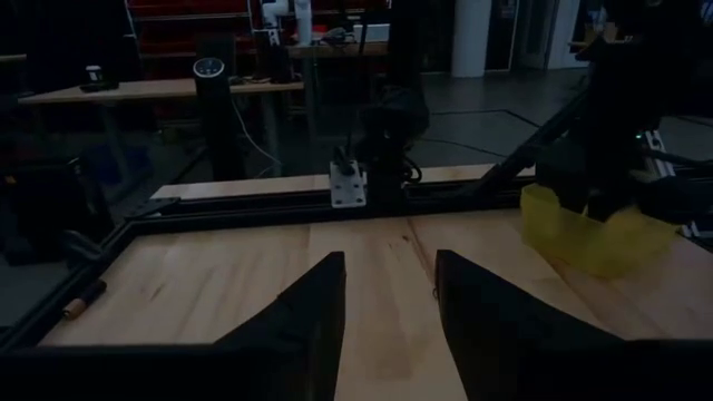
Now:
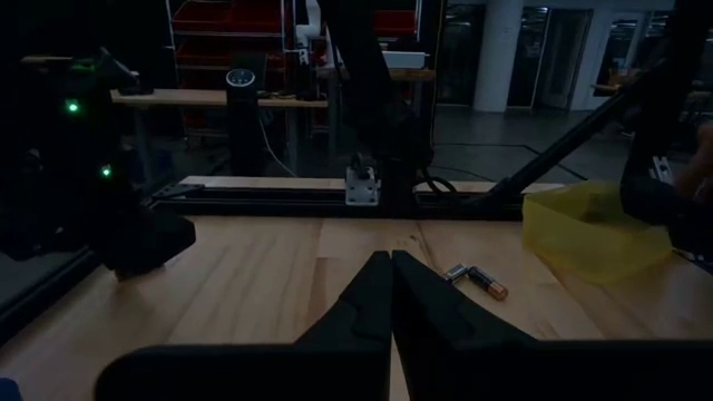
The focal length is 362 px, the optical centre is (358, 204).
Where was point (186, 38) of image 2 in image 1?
[147, 25]
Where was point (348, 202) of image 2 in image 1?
[334, 204]
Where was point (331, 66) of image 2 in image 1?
[303, 45]
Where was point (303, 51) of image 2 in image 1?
[273, 31]
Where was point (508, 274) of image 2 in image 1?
[508, 272]
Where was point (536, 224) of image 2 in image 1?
[535, 218]
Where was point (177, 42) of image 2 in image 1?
[138, 30]
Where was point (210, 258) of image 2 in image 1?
[193, 285]
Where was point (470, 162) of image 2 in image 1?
[453, 131]
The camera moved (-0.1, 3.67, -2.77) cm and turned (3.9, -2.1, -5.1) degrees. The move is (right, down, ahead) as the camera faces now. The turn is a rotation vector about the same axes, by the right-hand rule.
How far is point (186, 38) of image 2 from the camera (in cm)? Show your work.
In image 1: (147, 25)
Lens distortion: small
With the camera's turn undone = (147, 25) rotated by (-3.9, 2.1, 5.1) degrees = (185, 41)
Shift in y = 41 - 38 = 3 px, too small to triangulate
Depth: about 339.0 cm
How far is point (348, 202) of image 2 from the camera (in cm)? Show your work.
In image 1: (334, 204)
Lens distortion: small
With the camera's turn undone = (334, 204) rotated by (-3.9, 2.1, 5.1) degrees = (346, 227)
Shift in y = 227 - 202 = 25 px
Pixels from centre = 227 - 204 = 23 px
Depth = (focal length * move down - pixels from centre * move ahead) / shift = (362 * 3.67 - 23 * (-2.77)) / 25 = (1328.54 - (-63.71)) / 25 = 1392.25 / 25 = 55.7 cm
